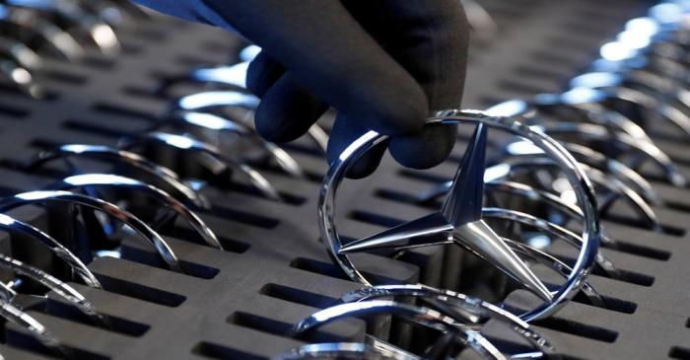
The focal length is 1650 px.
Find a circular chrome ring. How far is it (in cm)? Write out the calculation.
Pixel: (490, 121)
Opposite edges: (324, 179), (596, 216)
Size in the image = √((596 − 324)² + (216 − 179)²) = 275 px
Actual size ≈ 7.6 cm
Depth = focal length × actual size / size in the image = 1650 × 7.6 / 275 = 45.6 cm
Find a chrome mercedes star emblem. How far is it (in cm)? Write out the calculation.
Pixel: (470, 213)
Opposite edges: (322, 191), (598, 235)
Size in the image = √((598 − 322)² + (235 − 191)²) = 279 px
Actual size ≈ 7.9 cm
Depth = focal length × actual size / size in the image = 1650 × 7.9 / 279 = 46.7 cm
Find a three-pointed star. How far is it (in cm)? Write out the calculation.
Pixel: (459, 223)
Opposite edges: (341, 247), (550, 292)
Size in the image = √((550 − 341)² + (292 − 247)²) = 214 px
Actual size ≈ 6.0 cm
Depth = focal length × actual size / size in the image = 1650 × 6.0 / 214 = 46.3 cm
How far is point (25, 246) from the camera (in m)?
0.499
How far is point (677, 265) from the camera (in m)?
0.510
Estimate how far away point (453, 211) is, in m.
0.466
